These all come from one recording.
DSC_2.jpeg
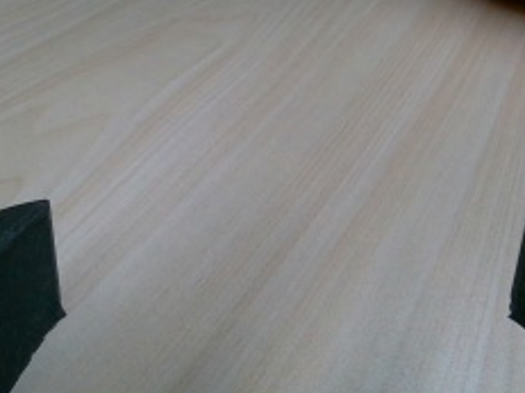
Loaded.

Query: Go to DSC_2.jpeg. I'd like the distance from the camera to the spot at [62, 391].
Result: The depth is 0.12 meters.
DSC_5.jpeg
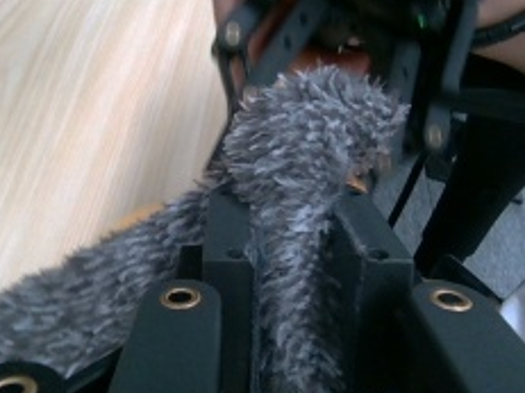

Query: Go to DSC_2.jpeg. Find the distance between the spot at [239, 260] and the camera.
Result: 0.16 meters.
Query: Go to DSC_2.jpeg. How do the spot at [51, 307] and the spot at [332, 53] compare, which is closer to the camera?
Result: The spot at [51, 307], I think.
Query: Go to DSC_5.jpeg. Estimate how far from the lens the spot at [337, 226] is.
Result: About 0.09 meters.
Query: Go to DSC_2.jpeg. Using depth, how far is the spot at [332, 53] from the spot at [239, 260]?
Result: Around 0.13 meters.
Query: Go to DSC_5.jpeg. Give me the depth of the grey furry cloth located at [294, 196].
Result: Approximately 0.10 meters.
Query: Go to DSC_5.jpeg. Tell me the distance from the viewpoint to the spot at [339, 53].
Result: Maybe 0.20 meters.
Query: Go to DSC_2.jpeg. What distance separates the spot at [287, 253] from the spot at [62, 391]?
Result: Around 0.08 meters.
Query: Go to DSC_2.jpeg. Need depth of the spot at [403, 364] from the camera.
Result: Its depth is about 0.14 meters.
